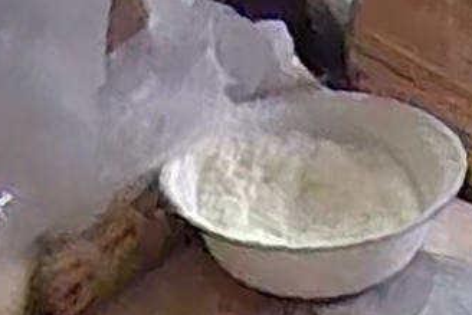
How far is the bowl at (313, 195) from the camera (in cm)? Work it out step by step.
Endpoints: (159, 185), (463, 185)
Real size: about 18.7 cm
Size in pixels = 463 - 159 = 304 px
Focal length: about 1130 px
Depth = focal length * real size / size in pixels = 1130 * 18.7 / 304 = 69.5 cm
